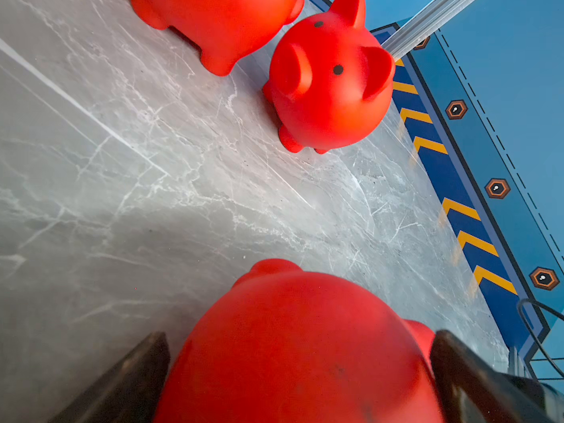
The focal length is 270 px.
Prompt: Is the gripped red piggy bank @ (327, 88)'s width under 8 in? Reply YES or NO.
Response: YES.

